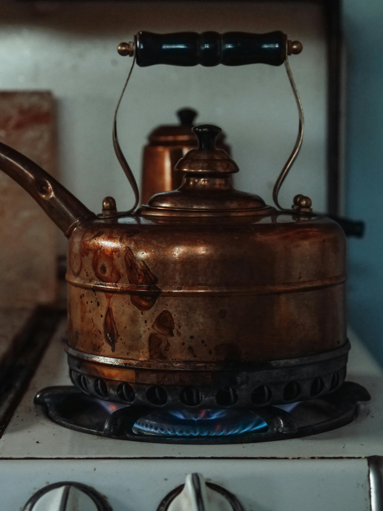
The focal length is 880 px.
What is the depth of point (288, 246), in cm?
60.7
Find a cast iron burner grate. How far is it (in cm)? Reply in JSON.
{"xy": [200, 420], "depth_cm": 64.8}
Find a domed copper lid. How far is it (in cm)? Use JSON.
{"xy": [206, 184], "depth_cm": 66.4}
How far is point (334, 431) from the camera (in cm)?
62.8
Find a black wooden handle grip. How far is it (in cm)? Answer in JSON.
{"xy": [210, 49], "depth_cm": 66.6}
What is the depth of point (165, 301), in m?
0.599
